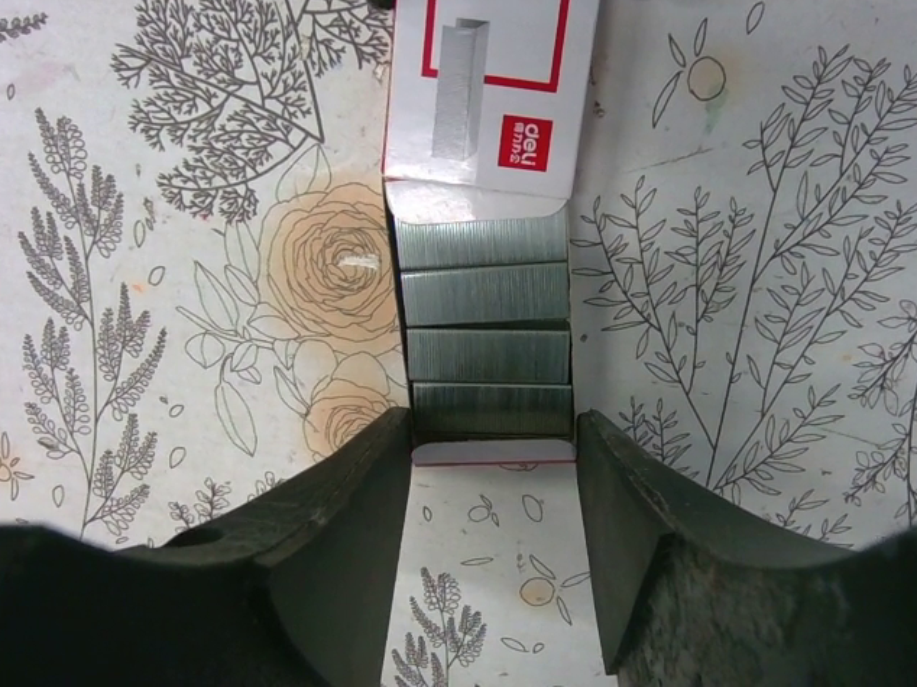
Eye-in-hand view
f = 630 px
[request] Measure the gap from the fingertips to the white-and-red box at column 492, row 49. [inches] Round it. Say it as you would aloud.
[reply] Three inches.
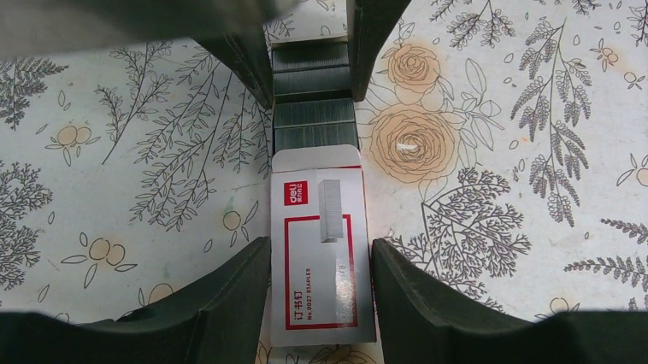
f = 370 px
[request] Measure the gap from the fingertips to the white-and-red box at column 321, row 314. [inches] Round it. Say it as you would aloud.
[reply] One inch.
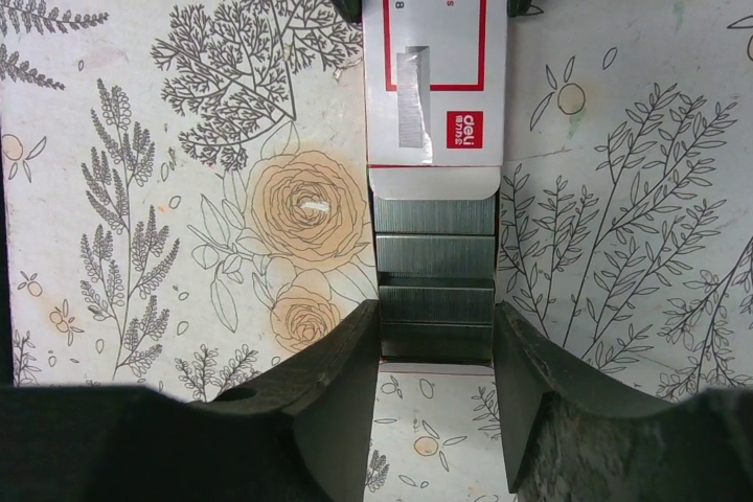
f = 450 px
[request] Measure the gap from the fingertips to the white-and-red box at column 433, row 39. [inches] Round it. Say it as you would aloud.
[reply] Three inches.
